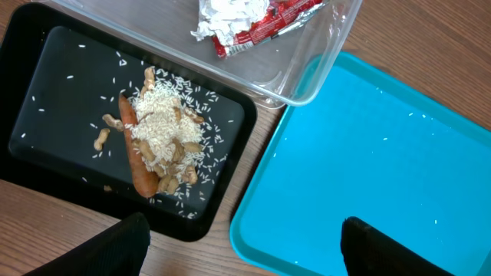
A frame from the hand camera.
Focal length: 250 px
forward distance from the jaw tips along the approach axis to the red wrapper at (x=284, y=11) (m) = 0.25
the carrot at (x=146, y=179) horizontal side vs hand = left
the black tray at (x=43, y=57) L/R of the jaws = left
left-right and up-down from the gripper axis to the red wrapper at (x=284, y=11) (m) = right by 0.04, up by 0.08
sensor-to-carrot at (x=146, y=179) distance (m) = 0.29
the teal tray at (x=376, y=157) lateral offset from jaws (m) = right by 0.18
